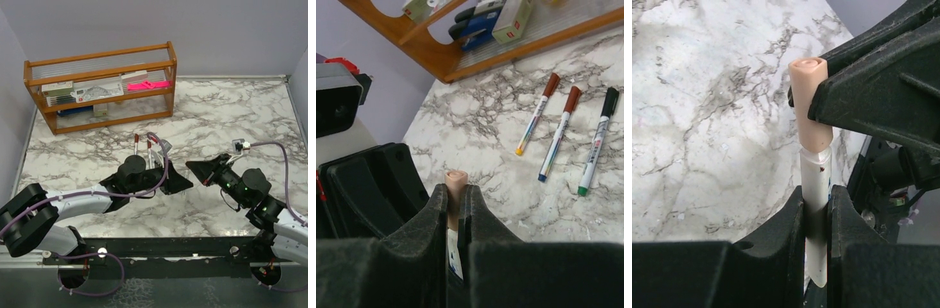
camera to the spot at column 790, row 251 distance pls
Answer in a sentence.
It's roughly 6.5 centimetres from the lens.
am i right that the pen seen at column 816, row 193 is further from camera than the spot at column 787, row 44
no
depth check: the spot at column 804, row 206 vs the spot at column 777, row 69, which is farther
Tell me briefly.
Probably the spot at column 777, row 69.
Tell me the distance from the camera to the spot at column 836, row 194. Tell me briefly.
12.3 centimetres from the camera.
What is the depth value of the spot at column 709, row 170? Tell me briefly.
28.6 centimetres or so.
